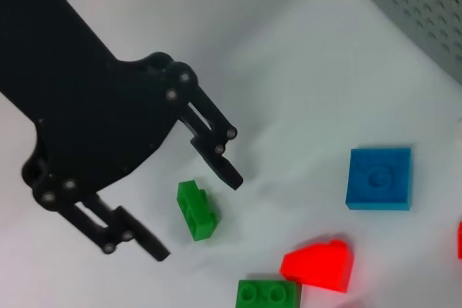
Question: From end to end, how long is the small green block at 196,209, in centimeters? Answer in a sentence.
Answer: End to end, the small green block at 196,209 spans about 3.5 centimeters.

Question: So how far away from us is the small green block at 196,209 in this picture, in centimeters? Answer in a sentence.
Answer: The camera is separated from the small green block at 196,209 by 31.8 centimeters.

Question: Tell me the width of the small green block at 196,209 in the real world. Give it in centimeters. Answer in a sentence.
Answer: The real-world width of the small green block at 196,209 is close to 1.6 centimeters.

